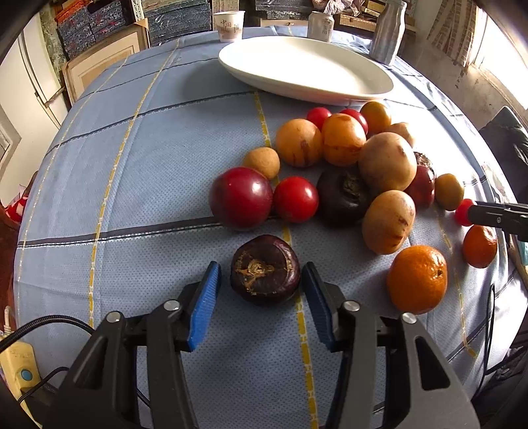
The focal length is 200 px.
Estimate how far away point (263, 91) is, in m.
0.214
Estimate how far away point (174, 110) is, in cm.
20.1
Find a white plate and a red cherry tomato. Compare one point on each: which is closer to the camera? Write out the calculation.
White plate: at (305, 69), depth ≈ 24.3 cm
Red cherry tomato: at (296, 198), depth ≈ 12.2 cm
Compare the depths: 12.2 < 24.3
Closer: red cherry tomato
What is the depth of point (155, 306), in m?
0.112
